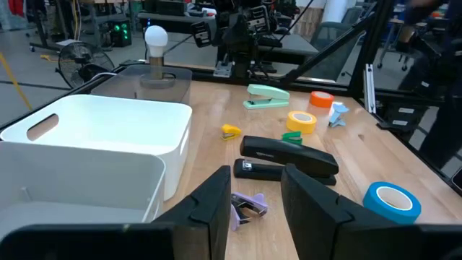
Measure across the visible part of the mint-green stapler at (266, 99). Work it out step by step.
Real size ≈ 5.5 cm
Endpoints: (266, 85), (266, 107)
Size in the image = 107 - 85 = 22 px
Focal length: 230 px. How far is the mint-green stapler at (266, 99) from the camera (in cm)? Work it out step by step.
Distance = focal length * real size / size in the image = 230 * 5.5 / 22 = 57.5 cm
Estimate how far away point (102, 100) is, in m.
0.360
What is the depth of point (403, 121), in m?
0.733
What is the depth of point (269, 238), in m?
0.261
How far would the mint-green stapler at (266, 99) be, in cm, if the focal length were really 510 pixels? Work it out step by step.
Distance = focal length * real size / size in the image = 510 * 5.5 / 22 = 127.5 cm
